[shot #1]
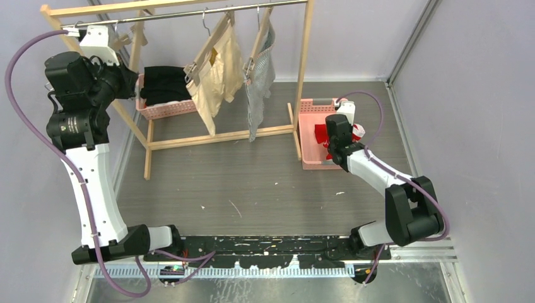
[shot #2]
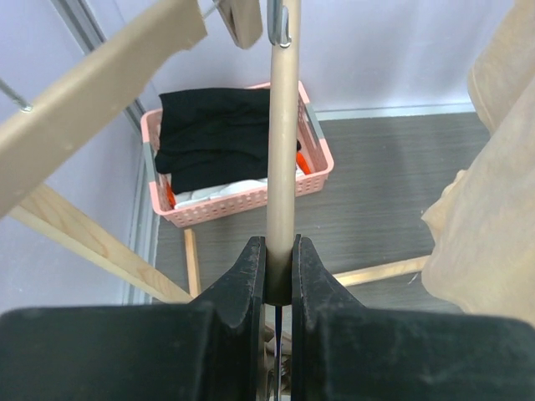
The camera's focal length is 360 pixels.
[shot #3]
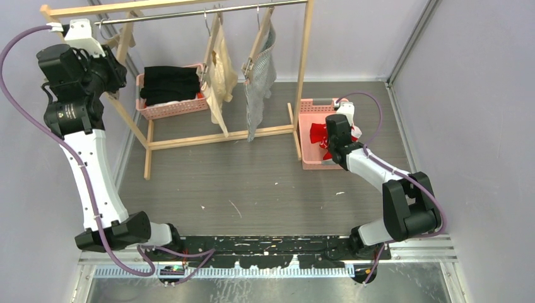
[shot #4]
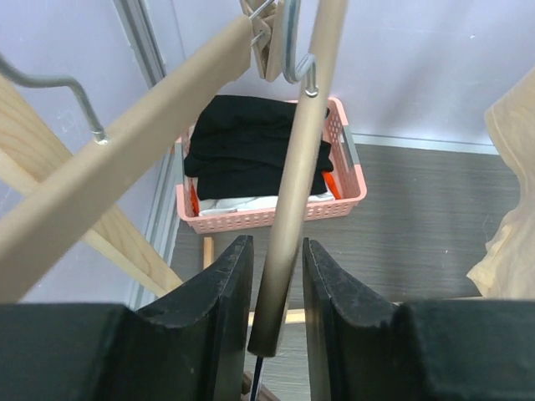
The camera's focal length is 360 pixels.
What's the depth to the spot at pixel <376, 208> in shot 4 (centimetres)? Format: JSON {"answer_cm": 65.0}
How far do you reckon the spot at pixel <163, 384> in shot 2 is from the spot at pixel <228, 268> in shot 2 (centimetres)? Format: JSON {"answer_cm": 58.8}
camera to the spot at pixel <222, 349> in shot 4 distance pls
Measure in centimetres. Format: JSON {"answer_cm": 7.1}
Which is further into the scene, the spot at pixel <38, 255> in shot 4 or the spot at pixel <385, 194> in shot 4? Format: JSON {"answer": "spot at pixel <385, 194> in shot 4"}
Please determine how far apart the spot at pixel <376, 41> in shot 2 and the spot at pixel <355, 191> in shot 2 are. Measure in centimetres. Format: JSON {"answer_cm": 25.9}
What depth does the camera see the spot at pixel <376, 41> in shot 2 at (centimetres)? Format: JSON {"answer_cm": 59.9}
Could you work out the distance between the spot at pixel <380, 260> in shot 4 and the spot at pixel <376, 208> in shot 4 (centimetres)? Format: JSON {"answer_cm": 9.9}
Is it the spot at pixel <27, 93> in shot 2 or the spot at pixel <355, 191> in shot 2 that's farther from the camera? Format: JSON {"answer": "spot at pixel <355, 191> in shot 2"}
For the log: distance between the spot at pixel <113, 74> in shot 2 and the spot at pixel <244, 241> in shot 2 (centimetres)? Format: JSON {"answer_cm": 46.9}
